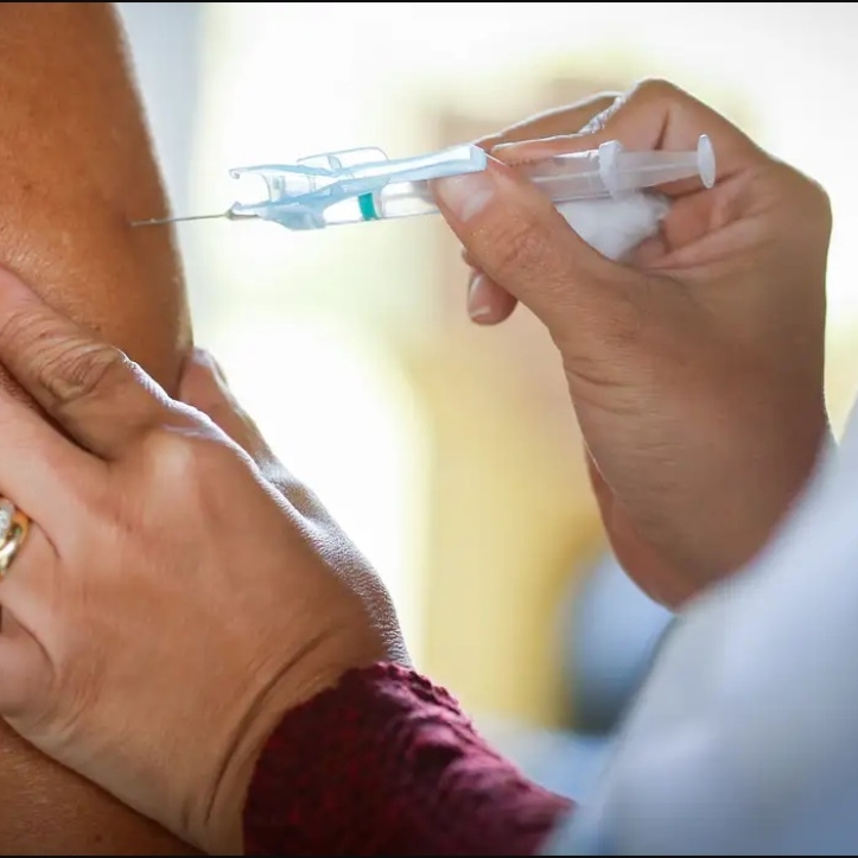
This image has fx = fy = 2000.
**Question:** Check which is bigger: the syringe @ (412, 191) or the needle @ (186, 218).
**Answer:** The syringe

